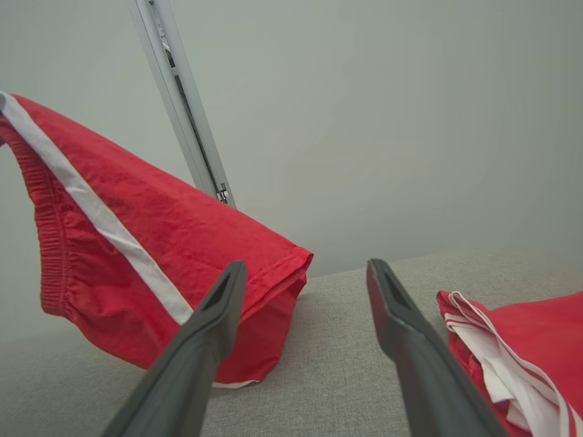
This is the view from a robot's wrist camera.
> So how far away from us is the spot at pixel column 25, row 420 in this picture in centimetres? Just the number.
31.1
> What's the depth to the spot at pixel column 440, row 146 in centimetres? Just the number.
63.8
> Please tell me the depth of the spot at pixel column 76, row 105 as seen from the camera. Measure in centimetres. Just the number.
65.7
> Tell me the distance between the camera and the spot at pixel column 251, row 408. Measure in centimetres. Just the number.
25.4
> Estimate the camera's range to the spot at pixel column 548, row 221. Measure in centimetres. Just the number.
66.9
